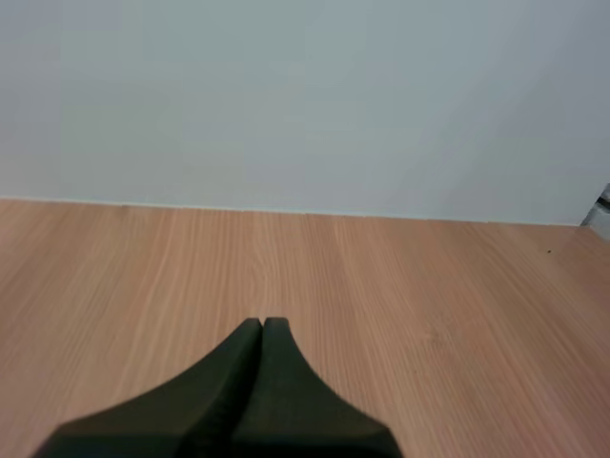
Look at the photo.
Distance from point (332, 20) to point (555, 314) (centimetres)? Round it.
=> 31 centimetres.
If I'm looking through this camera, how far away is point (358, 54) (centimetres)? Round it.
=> 31 centimetres.
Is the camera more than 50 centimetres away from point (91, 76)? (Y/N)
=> N.
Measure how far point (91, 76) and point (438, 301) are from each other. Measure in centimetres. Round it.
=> 34 centimetres.
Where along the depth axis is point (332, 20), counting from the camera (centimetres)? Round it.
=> 29 centimetres.
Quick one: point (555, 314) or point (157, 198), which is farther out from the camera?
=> Point (157, 198).
